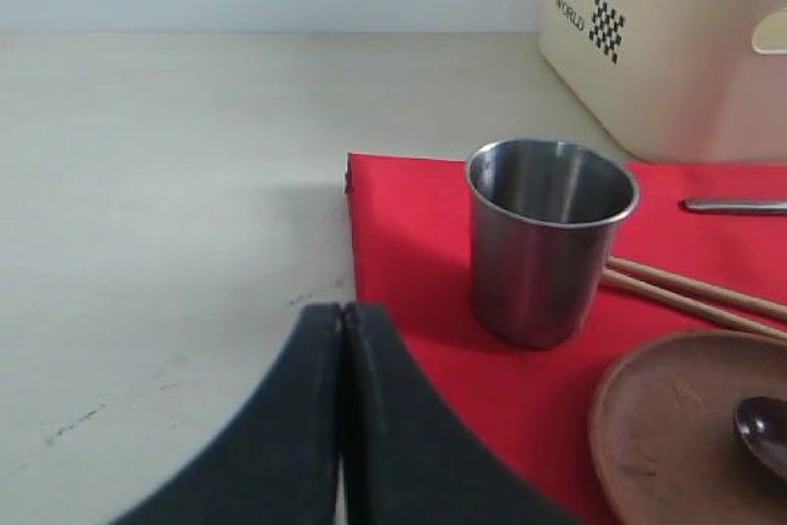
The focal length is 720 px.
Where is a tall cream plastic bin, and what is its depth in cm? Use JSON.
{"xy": [677, 28], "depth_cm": 43.2}
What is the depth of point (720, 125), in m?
0.454
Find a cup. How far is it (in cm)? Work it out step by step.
Pixel: (551, 200)
Opposite edges: (488, 327), (569, 142)
Span in pixels = sqrt((569 - 488)^2 + (327 - 142)^2) = 202 px
Actual span: about 9.7 cm
Depth = focal length * actual span / span in pixels = 720 * 9.7 / 202 = 34.6 cm
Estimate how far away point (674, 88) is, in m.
0.452
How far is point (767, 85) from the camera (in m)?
0.436
